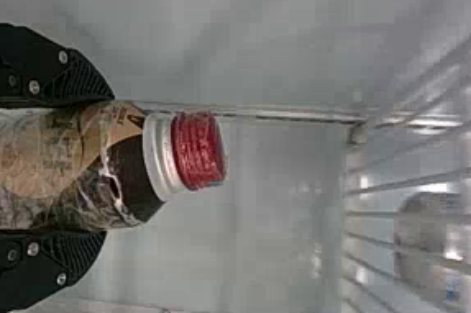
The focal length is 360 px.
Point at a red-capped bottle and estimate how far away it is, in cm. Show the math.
Location: (77, 169)
Edge pixels: (77, 108), (90, 230)
Size in the image = sqrt((90 - 77)^2 + (230 - 108)^2) = 123 px
Physical size: about 5.0 cm
Distance from the camera = focal length * physical size / size in the image = 360 * 5.0 / 123 = 14.6 cm
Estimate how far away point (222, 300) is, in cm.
31.9
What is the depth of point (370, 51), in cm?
17.4
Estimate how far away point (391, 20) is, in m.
0.145
